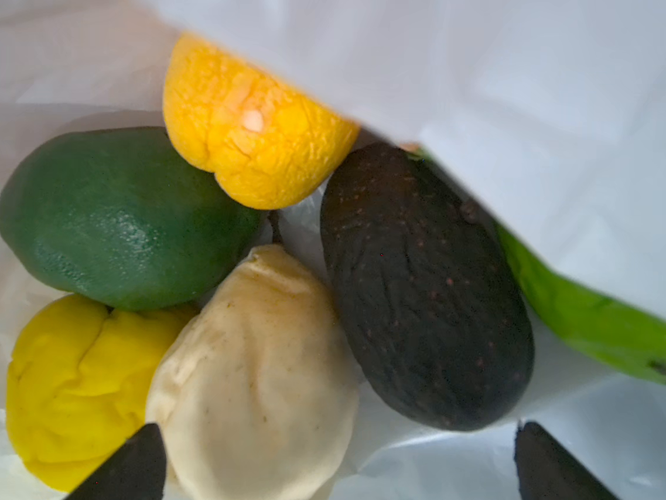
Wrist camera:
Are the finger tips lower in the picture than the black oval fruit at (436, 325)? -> Yes.
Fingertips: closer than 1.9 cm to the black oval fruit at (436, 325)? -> No.
